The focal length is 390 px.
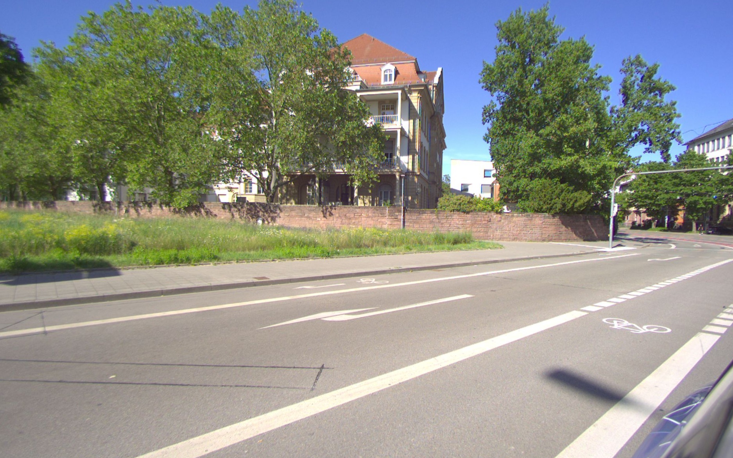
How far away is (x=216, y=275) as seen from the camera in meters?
9.59

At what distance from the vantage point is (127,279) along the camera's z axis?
8721 mm

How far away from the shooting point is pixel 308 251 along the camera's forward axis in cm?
1400

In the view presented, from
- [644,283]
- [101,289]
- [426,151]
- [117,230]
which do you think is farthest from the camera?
[426,151]

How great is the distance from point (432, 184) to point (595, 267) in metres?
39.1

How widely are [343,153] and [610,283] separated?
86.3 ft

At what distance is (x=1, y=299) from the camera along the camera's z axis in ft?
21.9

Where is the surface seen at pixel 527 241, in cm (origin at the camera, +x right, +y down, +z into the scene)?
(1184, 90, 2853)

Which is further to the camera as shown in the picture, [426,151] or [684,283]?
[426,151]

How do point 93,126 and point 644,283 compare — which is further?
point 93,126

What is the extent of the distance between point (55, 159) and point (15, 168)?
46.0 ft

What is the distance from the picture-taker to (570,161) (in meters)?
30.1

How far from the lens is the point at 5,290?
7.23m

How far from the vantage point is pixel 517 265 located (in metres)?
14.8

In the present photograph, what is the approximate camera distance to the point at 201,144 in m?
27.6

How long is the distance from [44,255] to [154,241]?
2.76 m

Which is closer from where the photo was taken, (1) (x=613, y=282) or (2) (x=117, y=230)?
(1) (x=613, y=282)

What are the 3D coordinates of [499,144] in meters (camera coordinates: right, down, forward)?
(13.90, -8.43, 40.42)

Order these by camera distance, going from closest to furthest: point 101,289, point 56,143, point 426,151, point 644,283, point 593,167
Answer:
point 101,289, point 644,283, point 593,167, point 56,143, point 426,151

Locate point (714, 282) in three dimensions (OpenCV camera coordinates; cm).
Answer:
(972, 144, 1092)

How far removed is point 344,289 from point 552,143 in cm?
3053

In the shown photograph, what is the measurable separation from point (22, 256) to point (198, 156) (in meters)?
18.7

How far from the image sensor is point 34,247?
10246 millimetres
